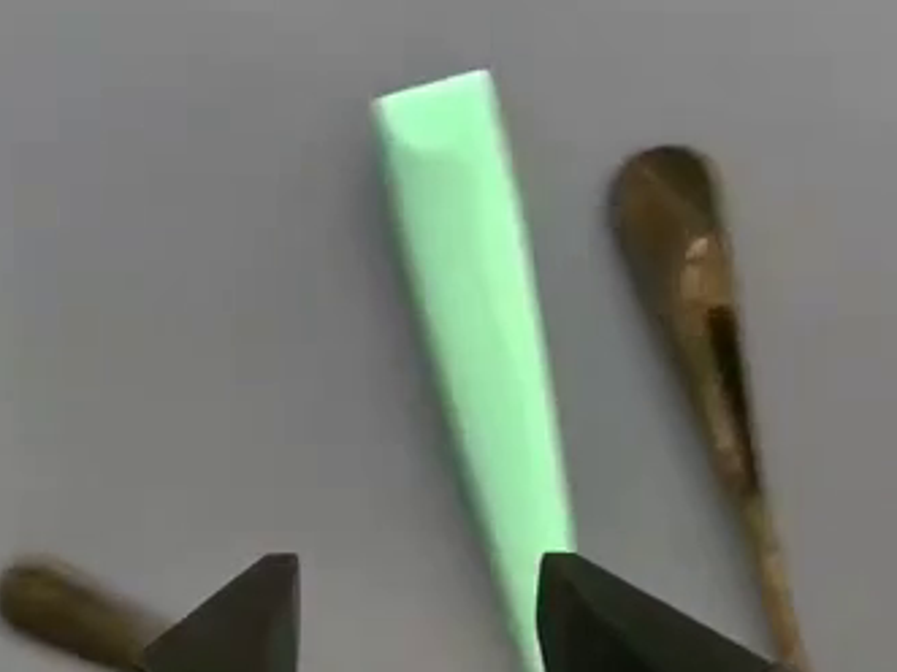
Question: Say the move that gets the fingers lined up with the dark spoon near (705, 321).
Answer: Right by 5.2 cm and up by 2.3 cm.

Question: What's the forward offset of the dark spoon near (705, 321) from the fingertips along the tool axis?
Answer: Around 6.2 cm.

